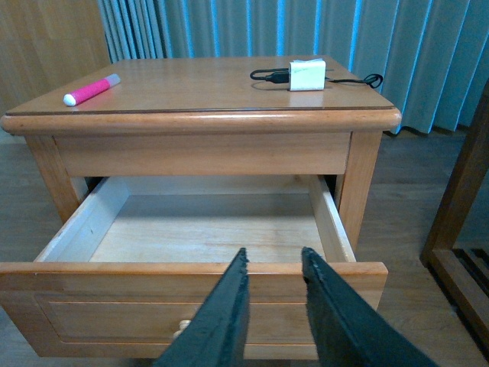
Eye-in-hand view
1. Before grasping the drawer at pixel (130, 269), should you move the gripper right? Reply YES or NO.
NO.
2. Along the line the hand is pointing, how far ahead of the fingertips does the drawer lie? Tell me briefly.
0.121 m forward.
3. After a 0.2 m push forward along its pointing axis, is the end effector still shy of the pink marker? Reply YES or NO.
YES.
4. Must the jaws be moved left so they line up with the pink marker? Reply YES or NO.
YES.
5. Camera frame question: should the TCP go up or down to point at the drawer? Answer in a sentence.
It has to go down to point at the drawer.
